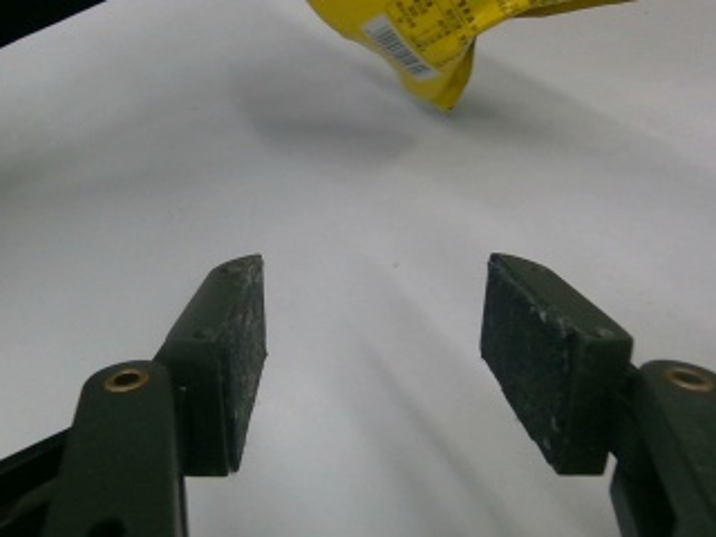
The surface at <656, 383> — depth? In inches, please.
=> ~3 inches
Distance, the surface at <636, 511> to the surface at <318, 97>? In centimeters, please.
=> ~24 centimeters
